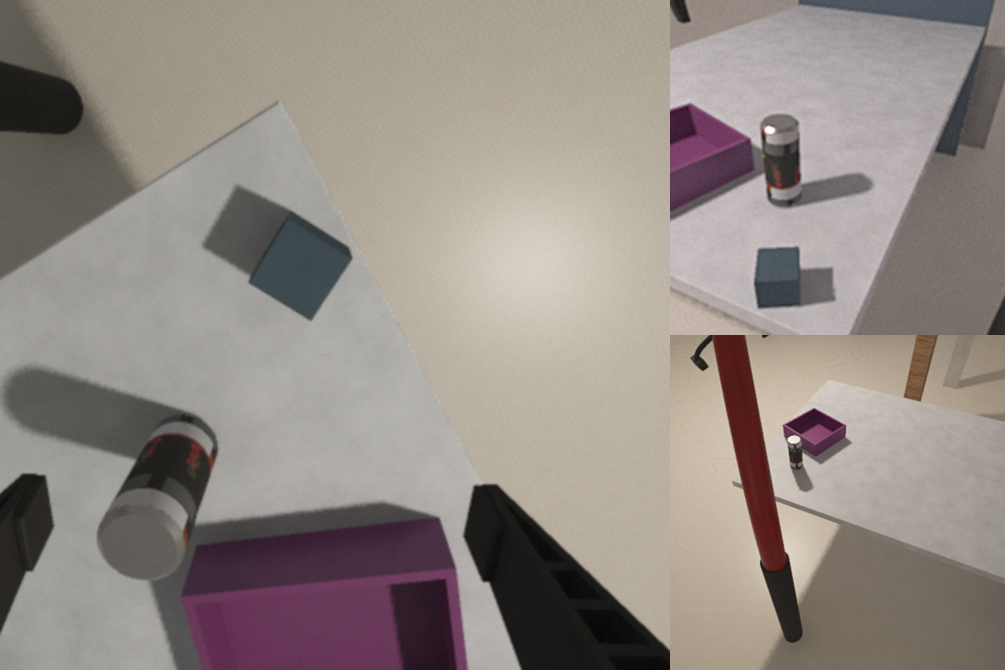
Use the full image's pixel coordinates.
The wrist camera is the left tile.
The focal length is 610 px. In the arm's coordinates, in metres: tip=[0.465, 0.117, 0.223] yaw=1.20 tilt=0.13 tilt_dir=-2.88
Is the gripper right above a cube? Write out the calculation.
Cube: pixel (302, 264)
Going straight down, the gripper lands at: (296, 274)
Gap right in the picture ≈ 0.003 m
Gap up in the picture ≈ 0.006 m
Picture right, in the arm's axes = (cos(yaw), sin(yaw)) = (cos(1.20), sin(1.20)) = (0.362, 0.932)
Picture up, in the arm's axes = (-sin(yaw), cos(yaw)) = (-0.932, 0.362)
Move = gap right × picture right + gap up × picture up = 0.003 × (0.362, 0.932) + 0.006 × (-0.932, 0.362) = (-0.005, 0.005) m
Target = tip + move = (0.465, 0.117) + (-0.005, 0.005) = (0.460, 0.122) m
Length of the move = √((-0.005)² + 0.005²) = 0.007 m
Lined up (within 0.02 m)? 0.007 < 0.02, so yes
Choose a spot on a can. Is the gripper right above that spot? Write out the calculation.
Can: pixel (159, 501)
Going straight down, the gripper lands at: (296, 274)
Gap right in the picture ≈ -0.073 m
Gap up in the picture ≈ -0.121 m
Picture right, in the arm's axes = (cos(yaw), sin(yaw)) = (cos(1.20), sin(1.20)) = (0.362, 0.932)
Picture up, in the arm's axes = (-sin(yaw), cos(yaw)) = (-0.932, 0.362)
Move = gap right × picture right + gap up × picture up = -0.073 × (0.362, 0.932) + (-0.121) × (-0.932, 0.362) = (0.086, -0.112) m
Target = tip + move = (0.465, 0.117) + (0.086, -0.112) = (0.551, 0.005) m
Length of the move = √(0.086² + (-0.112)²) = 0.141 m
Lined up (within 0.02 m)? 0.141 ≥ 0.02, so no
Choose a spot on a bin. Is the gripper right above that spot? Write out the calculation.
Bin: pixel (331, 633)
Going straight down, the gripper lands at: (296, 274)
Gap right in the picture ≈ 0.041 m
Gap up in the picture ≈ -0.319 m
Picture right, in the arm's axes = (cos(yaw), sin(yaw)) = (cos(1.20), sin(1.20)) = (0.362, 0.932)
Picture up, in the arm's axes = (-sin(yaw), cos(yaw)) = (-0.932, 0.362)
Move = gap right × picture right + gap up × picture up = 0.041 × (0.362, 0.932) + (-0.319) × (-0.932, 0.362) = (0.312, -0.077) m
Target = tip + move = (0.465, 0.117) + (0.312, -0.077) = (0.777, 0.040) m
Length of the move = √(0.312² + (-0.077)²) = 0.321 m
Lined up (within 0.02 m)? 0.321 ≥ 0.02, so no
